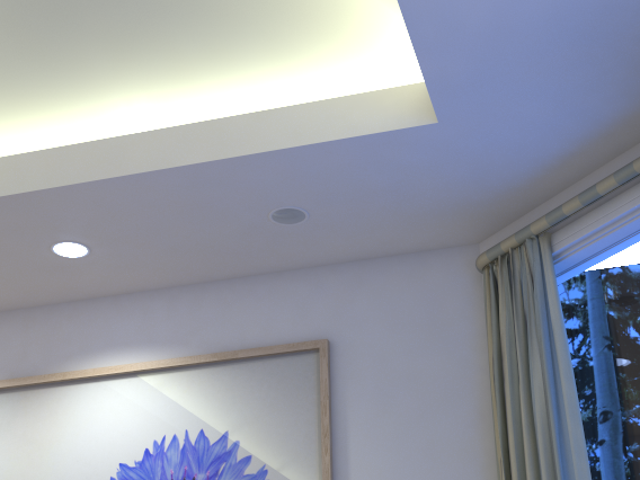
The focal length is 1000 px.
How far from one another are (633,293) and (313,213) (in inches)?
42.5

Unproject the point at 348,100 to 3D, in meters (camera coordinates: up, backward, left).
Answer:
(0.42, -3.02, -0.09)

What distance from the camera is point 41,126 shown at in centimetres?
338

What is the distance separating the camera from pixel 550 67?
2.66 metres

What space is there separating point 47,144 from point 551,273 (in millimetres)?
1726

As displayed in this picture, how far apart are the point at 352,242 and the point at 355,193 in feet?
1.19

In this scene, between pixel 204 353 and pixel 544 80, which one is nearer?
pixel 544 80

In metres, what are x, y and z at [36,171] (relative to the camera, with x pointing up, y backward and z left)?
(0.22, -3.25, 0.90)

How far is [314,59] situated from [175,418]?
1423 millimetres

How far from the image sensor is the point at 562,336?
3.08m

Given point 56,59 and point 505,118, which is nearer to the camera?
point 505,118

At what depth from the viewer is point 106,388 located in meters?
3.79

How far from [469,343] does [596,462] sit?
0.66m

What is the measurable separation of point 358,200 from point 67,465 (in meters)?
1.48

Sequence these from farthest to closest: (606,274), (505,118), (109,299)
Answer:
(109,299) > (606,274) > (505,118)

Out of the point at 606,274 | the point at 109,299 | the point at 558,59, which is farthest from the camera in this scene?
the point at 109,299

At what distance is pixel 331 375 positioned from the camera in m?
3.56

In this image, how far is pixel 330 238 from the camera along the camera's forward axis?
3555 millimetres

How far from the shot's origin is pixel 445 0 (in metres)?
2.42

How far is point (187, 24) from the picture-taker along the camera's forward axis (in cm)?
311

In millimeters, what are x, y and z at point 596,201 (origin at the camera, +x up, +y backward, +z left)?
(120, -3041, -852)

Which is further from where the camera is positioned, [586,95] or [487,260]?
[487,260]

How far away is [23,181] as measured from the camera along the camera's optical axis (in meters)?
3.24
